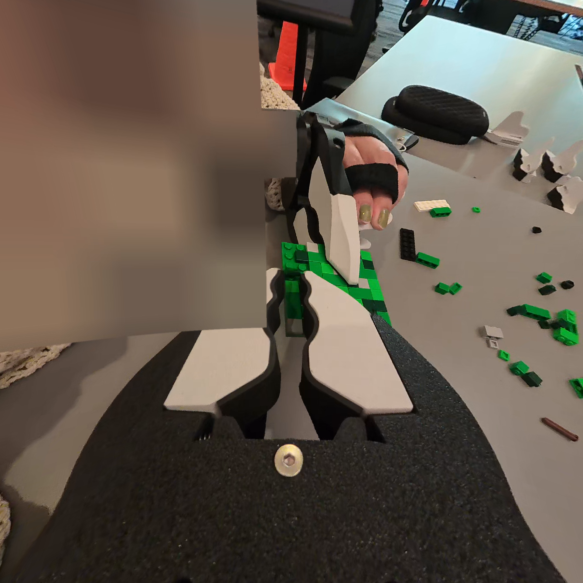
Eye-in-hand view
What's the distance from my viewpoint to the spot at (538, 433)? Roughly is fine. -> ~20 centimeters.
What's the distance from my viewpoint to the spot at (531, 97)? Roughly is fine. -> ~67 centimeters.
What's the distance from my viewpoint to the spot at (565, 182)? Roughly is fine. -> ~45 centimeters.
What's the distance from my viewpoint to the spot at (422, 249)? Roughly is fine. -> ~30 centimeters.
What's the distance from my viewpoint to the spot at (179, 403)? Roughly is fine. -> ~6 centimeters.
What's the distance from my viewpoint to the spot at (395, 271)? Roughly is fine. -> ~27 centimeters.
